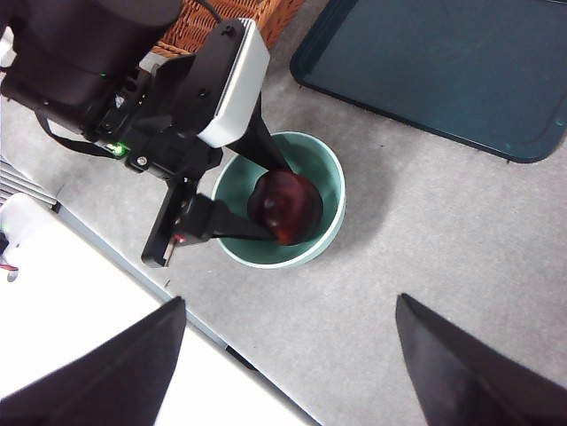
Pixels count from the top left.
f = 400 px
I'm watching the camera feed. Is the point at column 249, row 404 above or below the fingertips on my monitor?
below
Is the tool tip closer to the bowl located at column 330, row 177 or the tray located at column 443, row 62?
the bowl
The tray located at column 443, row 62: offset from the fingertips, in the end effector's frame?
141 mm to the right; 66 mm up; 291 mm forward
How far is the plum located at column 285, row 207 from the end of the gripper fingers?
198 mm
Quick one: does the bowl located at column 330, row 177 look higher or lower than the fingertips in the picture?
higher
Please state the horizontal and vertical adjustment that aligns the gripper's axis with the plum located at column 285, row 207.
4 mm to the left; 40 mm down
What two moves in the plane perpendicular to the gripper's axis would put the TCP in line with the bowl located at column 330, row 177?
34 mm to the right; 25 mm down
